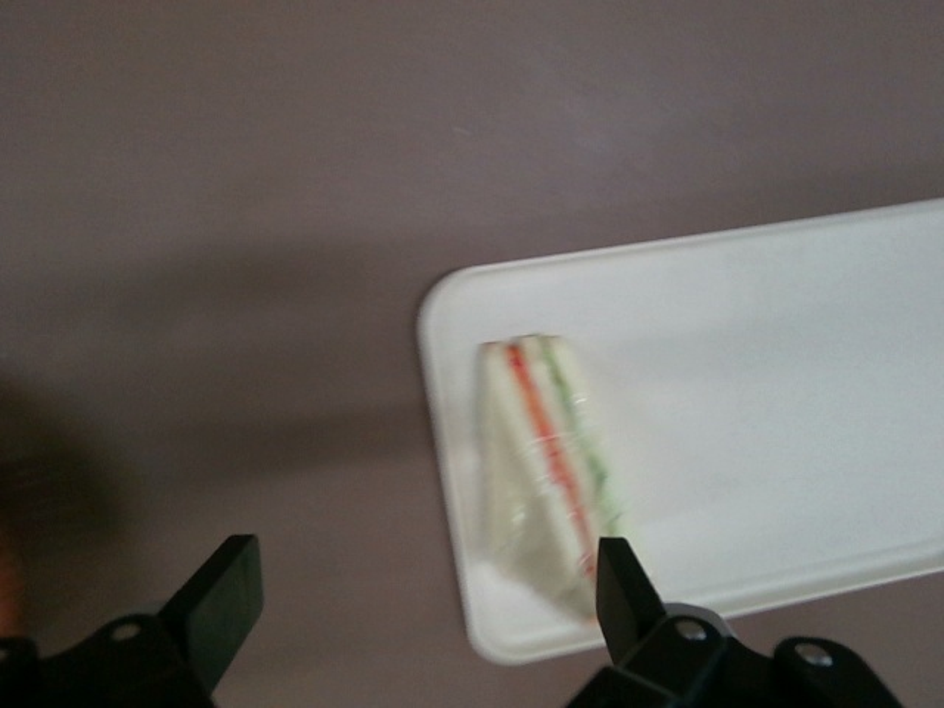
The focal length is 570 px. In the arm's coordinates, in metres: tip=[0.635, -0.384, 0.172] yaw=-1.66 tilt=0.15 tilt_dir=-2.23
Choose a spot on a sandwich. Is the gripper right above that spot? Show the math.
Sandwich: at (537, 444)
Spot straight below the gripper: (414, 380)
Error right in the picture ≈ 0.062 m
Error up in the picture ≈ -0.026 m
Picture right, in the arm's axes = (cos(yaw), sin(yaw)) = (cos(-1.66), sin(-1.66)) = (-0.089, -0.996)
Picture up, in the arm's axes = (-sin(yaw), cos(yaw)) = (0.996, -0.089)
Move = error right × picture right + error up × picture up = 0.062 × (-0.089, -0.996) + (-0.026) × (0.996, -0.089) = (-0.031, -0.059) m
New position = tip + move = (0.635, -0.384) + (-0.031, -0.059) = (0.604, -0.443) m
Distance to move = √((-0.031)² + (-0.059)²) = 0.067 m
Lined up (within 0.02 m)? 0.067 ≥ 0.02, so no
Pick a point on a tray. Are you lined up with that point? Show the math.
Tray: at (767, 369)
Spot straight below the gripper: (414, 380)
Error right in the picture ≈ 0.220 m
Error up in the picture ≈ -0.004 m
Picture right, in the arm's axes = (cos(yaw), sin(yaw)) = (cos(-1.66), sin(-1.66)) = (-0.089, -0.996)
Picture up, in the arm's axes = (-sin(yaw), cos(yaw)) = (0.996, -0.089)
Move = error right × picture right + error up × picture up = 0.220 × (-0.089, -0.996) + (-0.004) × (0.996, -0.089) = (-0.024, -0.219) m
New position = tip + move = (0.635, -0.384) + (-0.024, -0.219) = (0.611, -0.603) m
Distance to move = √((-0.024)² + (-0.219)²) = 0.220 m
Lined up (within 0.02 m)? 0.220 ≥ 0.02, so no
